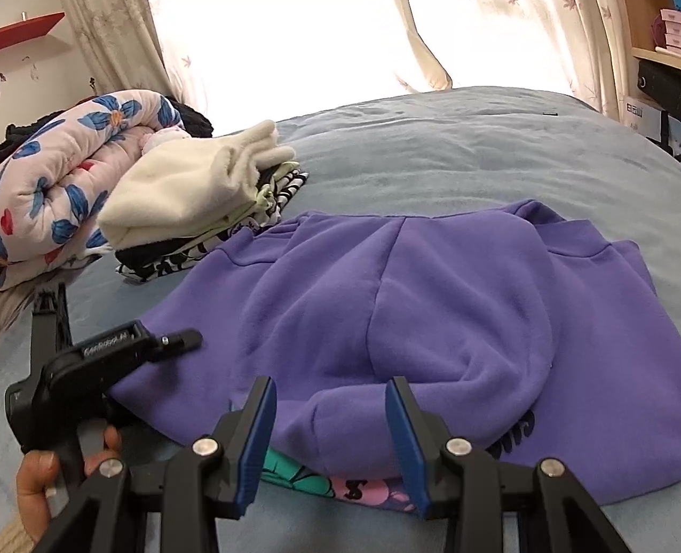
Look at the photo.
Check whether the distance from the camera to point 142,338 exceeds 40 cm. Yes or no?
no
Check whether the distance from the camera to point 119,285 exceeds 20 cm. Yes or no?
yes
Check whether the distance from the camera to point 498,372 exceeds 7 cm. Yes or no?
yes
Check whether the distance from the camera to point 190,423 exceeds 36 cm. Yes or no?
no
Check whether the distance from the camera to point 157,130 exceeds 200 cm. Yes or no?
no
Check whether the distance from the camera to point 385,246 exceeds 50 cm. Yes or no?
no
